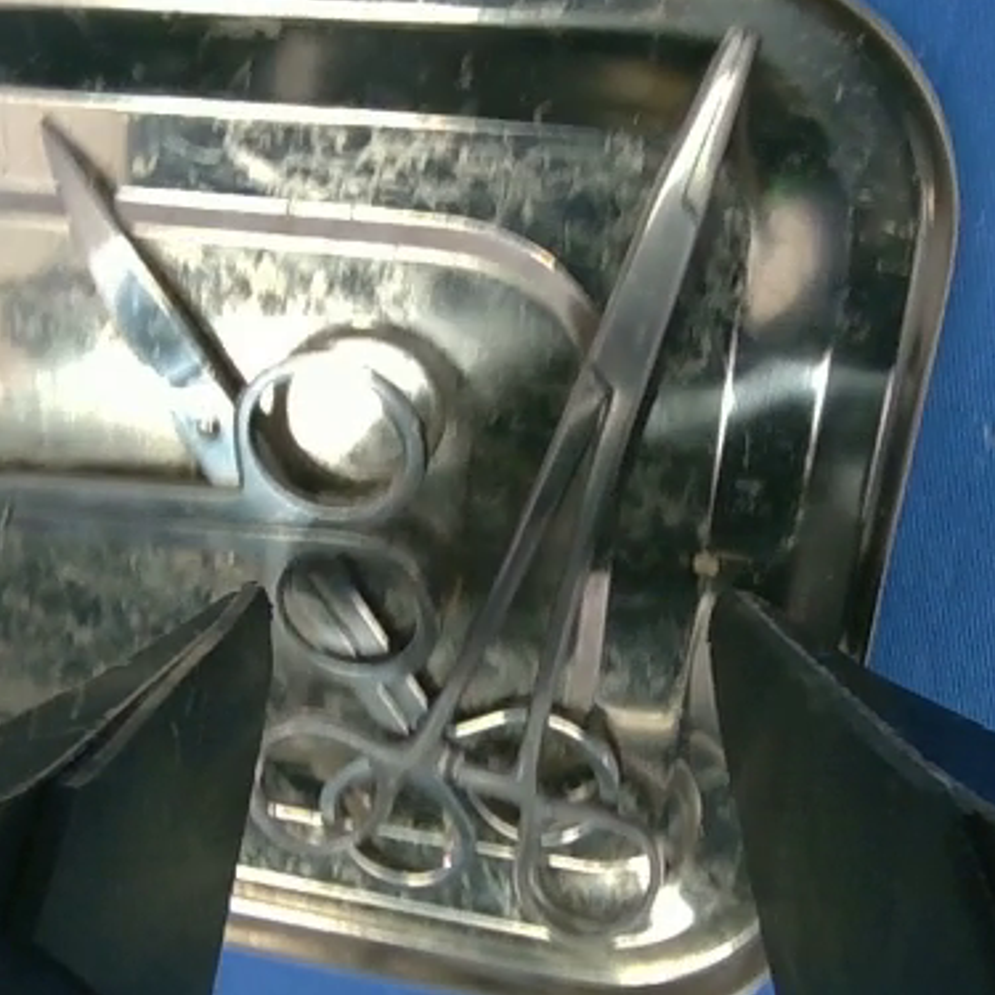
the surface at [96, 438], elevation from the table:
0.0 centimeters
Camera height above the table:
13.7 centimeters
